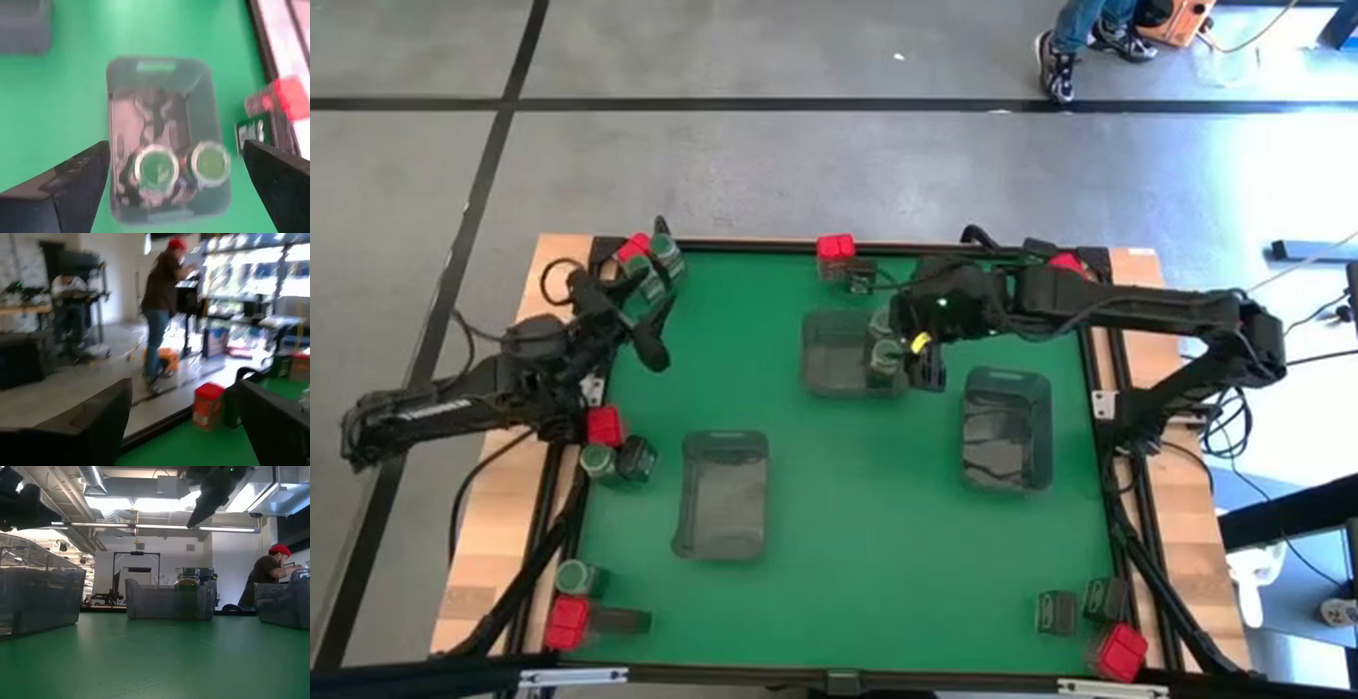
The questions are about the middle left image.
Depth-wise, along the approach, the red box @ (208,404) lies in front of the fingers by 254 mm.
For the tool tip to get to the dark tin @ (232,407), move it 124 mm to the right, 198 mm down and 265 mm forward.
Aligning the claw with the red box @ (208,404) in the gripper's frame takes 72 mm to the right and 183 mm down.
